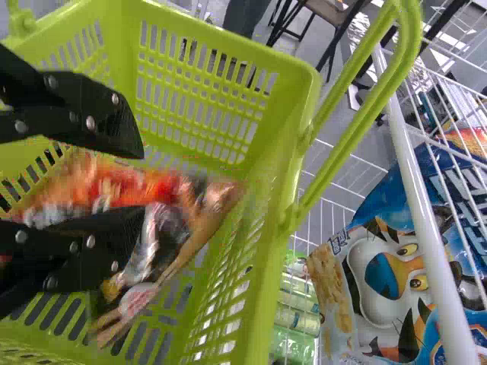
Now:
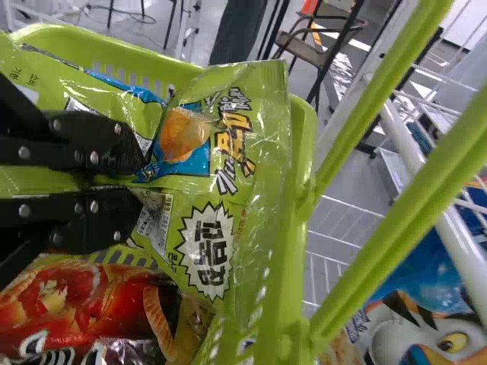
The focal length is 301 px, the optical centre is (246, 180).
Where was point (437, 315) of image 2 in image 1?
[400, 233]
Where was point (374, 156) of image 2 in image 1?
[382, 123]
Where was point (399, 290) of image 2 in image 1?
[377, 216]
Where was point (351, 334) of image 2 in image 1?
[334, 248]
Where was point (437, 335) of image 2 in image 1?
[397, 246]
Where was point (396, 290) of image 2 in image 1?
[374, 216]
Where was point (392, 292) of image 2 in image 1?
[371, 219]
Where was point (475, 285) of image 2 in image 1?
[408, 177]
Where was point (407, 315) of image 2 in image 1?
[379, 233]
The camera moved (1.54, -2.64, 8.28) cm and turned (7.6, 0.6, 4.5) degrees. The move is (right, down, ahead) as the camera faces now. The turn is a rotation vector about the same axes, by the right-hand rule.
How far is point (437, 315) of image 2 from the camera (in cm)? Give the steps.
Match in image 1: (400, 233)
Lens distortion: small
With the camera's turn undone = (400, 233) rotated by (-7.6, -0.6, -4.5) degrees = (406, 262)
Shift in y = 262 - 315 = -53 px
Pixels from centre = 262 - 180 = 82 px
Depth = (focal length * move down - pixels from centre * move ahead) / shift = (301 * (-2.64) - 82 * 8.28) / (-53) = (-794.64 - 678.96) / (-53) = -1473.6 / (-53) = 27.8 cm
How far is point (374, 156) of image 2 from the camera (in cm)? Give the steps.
Match in image 1: (382, 123)
Lens distortion: small
With the camera's turn undone = (382, 123) rotated by (-7.6, -0.6, -4.5) degrees = (373, 154)
Shift in y = 154 - 156 = -2 px, too small to triangulate
Depth by eye ≈ 227.9 cm
